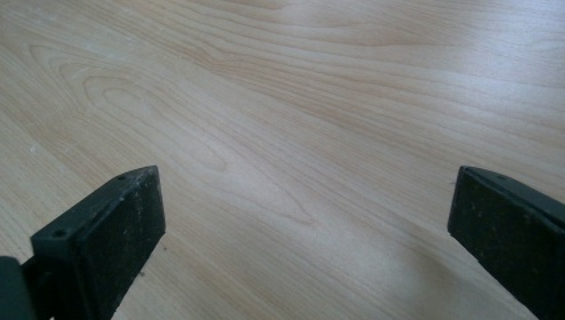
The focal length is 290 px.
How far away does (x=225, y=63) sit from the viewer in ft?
0.591

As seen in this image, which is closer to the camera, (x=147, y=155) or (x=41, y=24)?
(x=147, y=155)

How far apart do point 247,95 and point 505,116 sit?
129mm

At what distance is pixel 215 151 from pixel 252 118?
0.087 feet

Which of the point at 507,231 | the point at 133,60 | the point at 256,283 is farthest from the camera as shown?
the point at 133,60

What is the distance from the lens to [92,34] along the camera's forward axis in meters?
0.217

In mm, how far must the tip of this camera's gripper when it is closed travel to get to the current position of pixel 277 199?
20

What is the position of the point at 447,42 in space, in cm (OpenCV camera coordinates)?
(9.6, -6.9, 16.8)

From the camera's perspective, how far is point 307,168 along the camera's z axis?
0.434 feet

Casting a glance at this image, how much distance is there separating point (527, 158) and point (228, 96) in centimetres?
14.5

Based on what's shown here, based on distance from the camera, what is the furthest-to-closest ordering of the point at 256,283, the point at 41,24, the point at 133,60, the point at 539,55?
1. the point at 41,24
2. the point at 133,60
3. the point at 539,55
4. the point at 256,283

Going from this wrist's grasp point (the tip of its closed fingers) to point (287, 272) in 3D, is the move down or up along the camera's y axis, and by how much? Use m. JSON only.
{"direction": "down", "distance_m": 0.036}

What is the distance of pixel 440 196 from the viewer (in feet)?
0.387

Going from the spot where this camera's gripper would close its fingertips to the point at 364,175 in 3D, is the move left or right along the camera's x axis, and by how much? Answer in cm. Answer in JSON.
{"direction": "right", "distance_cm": 2.7}

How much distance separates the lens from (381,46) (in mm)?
172

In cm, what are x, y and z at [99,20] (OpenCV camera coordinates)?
(-14.5, -11.0, 22.8)

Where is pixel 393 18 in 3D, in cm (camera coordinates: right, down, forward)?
(7.2, -9.2, 18.6)

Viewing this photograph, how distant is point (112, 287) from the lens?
0.066 m

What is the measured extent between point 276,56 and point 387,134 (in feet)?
0.276

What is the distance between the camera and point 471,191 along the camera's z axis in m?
0.081

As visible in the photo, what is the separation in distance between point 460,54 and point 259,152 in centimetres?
12.6

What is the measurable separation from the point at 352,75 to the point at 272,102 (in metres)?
0.047

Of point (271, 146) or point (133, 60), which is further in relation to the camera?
point (133, 60)

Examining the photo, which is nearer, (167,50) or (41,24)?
(167,50)

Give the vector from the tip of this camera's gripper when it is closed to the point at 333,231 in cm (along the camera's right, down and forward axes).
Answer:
(1.2, 2.2, 0.3)

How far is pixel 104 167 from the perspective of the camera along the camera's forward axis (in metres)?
0.146

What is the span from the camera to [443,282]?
10.1 cm
